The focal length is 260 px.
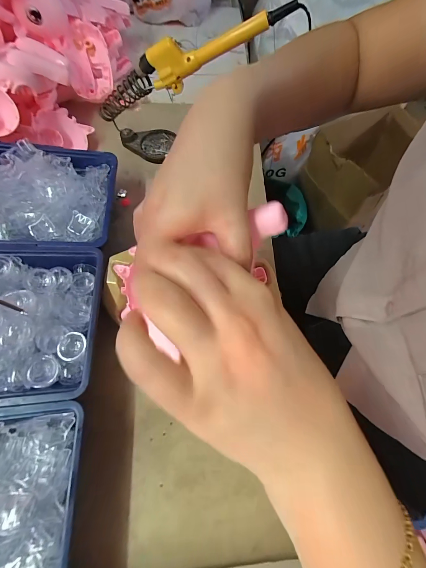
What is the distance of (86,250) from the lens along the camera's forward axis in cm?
27.5

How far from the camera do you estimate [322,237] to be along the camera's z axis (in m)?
0.462

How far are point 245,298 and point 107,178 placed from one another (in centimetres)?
29.6

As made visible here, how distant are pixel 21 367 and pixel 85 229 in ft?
0.481

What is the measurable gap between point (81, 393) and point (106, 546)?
13.4cm

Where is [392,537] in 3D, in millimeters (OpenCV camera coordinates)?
(73, 102, 108)

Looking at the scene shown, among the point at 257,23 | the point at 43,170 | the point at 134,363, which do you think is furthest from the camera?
the point at 43,170

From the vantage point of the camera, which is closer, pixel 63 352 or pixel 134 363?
pixel 134 363

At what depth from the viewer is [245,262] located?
6.15 inches

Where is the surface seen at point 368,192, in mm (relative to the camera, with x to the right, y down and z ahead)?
(427, -253, 669)

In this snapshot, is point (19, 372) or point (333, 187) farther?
point (333, 187)

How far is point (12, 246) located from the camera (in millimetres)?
267

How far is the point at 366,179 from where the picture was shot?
65.7 centimetres

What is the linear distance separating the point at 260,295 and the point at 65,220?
0.261m

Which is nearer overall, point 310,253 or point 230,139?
point 230,139

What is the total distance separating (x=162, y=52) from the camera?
0.279 meters

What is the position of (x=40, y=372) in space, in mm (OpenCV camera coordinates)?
(-147, 75, 234)

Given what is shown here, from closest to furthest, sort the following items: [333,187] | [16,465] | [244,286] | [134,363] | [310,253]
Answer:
1. [134,363]
2. [244,286]
3. [16,465]
4. [310,253]
5. [333,187]

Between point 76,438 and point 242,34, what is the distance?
422 mm

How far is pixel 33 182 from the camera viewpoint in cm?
29.4

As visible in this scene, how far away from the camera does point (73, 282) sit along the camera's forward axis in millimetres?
275

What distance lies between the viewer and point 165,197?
0.152 metres

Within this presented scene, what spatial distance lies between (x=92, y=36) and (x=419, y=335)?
610 mm
